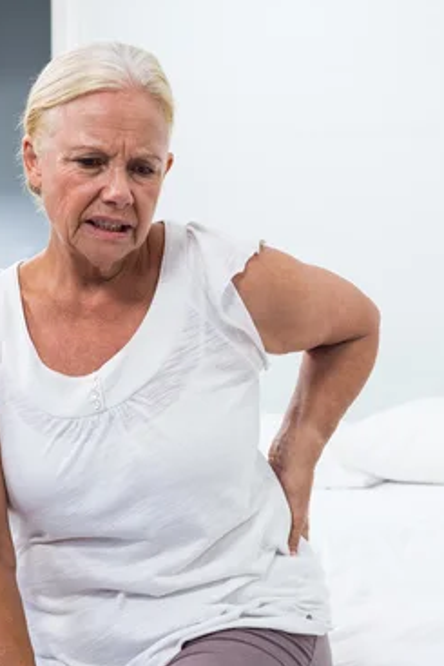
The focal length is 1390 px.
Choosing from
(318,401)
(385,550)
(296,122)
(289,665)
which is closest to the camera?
(289,665)

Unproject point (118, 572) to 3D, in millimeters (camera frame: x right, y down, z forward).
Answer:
(-102, 237, 1369)

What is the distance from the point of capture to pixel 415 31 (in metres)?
3.22

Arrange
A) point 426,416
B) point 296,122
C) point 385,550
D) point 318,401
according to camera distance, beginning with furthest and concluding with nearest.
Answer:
point 296,122 → point 426,416 → point 385,550 → point 318,401

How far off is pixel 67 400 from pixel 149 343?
4.2 inches

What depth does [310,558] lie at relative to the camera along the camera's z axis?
154 centimetres

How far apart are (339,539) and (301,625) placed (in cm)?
83

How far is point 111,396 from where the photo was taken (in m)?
1.39

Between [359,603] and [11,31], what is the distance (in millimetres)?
3614

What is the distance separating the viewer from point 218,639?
133 cm

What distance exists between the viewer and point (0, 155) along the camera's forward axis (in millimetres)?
4990

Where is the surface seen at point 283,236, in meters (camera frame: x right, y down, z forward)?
(0.15, -0.23, 3.43)

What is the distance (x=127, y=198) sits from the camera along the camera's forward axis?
1.40 metres

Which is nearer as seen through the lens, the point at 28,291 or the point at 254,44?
the point at 28,291

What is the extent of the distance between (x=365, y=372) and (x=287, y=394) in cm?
177

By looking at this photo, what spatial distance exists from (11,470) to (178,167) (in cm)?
226

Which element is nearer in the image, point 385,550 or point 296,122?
point 385,550

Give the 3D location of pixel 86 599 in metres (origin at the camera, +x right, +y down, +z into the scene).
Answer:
(-0.14, 0.27, 1.39)

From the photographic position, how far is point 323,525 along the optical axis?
2.36 metres

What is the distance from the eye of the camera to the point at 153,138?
1430mm

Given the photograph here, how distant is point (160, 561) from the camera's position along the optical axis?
1.37m

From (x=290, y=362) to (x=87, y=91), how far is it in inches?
81.3

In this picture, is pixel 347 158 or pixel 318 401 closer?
pixel 318 401
